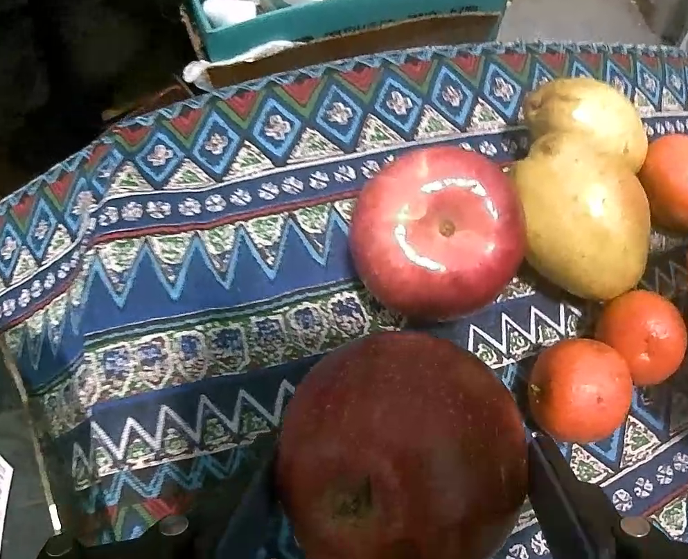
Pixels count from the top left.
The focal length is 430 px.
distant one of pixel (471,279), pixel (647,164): pixel (647,164)
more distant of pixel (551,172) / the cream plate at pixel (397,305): Not visible.
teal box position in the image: (350,10)
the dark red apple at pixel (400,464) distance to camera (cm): 8.0
